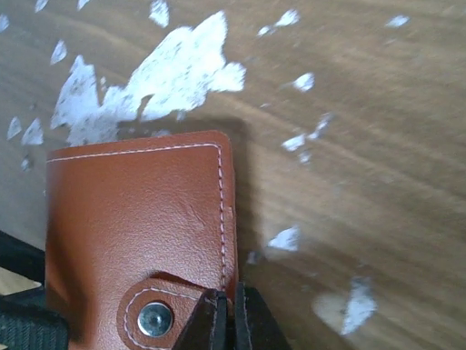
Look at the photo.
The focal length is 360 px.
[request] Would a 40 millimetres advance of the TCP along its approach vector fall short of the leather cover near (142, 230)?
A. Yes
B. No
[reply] B.
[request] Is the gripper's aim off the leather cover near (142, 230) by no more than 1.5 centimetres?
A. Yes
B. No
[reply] B.
